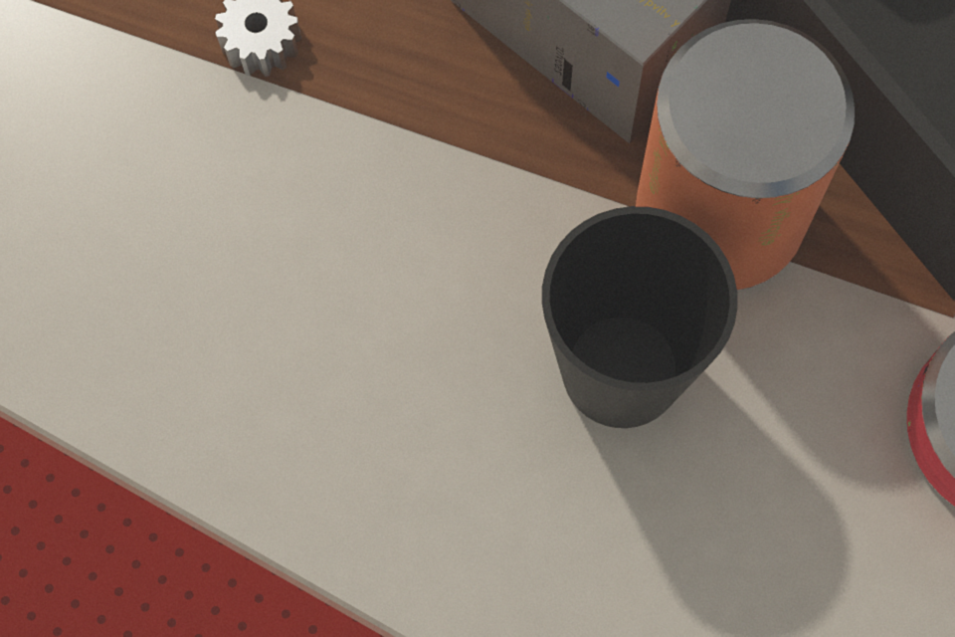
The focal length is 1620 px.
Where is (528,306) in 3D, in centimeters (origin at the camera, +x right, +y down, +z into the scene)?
(2.2, -0.5, 69.8)

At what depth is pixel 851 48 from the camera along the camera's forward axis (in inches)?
25.64

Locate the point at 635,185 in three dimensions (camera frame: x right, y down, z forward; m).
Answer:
(0.069, -0.059, 0.715)

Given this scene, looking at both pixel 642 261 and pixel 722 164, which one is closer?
pixel 722 164

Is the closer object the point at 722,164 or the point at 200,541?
the point at 722,164

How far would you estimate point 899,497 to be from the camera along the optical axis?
2.193 ft

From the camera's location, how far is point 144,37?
0.742 metres

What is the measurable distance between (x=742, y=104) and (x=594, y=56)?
3.65 inches

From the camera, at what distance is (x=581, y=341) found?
0.688 m

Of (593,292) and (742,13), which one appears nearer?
(593,292)

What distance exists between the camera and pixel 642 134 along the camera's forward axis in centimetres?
72.2

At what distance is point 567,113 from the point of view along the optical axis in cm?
72.6

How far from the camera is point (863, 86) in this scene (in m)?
0.655

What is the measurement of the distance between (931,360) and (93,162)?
1.217 feet

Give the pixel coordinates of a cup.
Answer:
(636, 312)

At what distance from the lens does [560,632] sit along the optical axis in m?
0.652

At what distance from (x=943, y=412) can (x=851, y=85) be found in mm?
138

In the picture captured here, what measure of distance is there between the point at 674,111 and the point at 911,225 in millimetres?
144
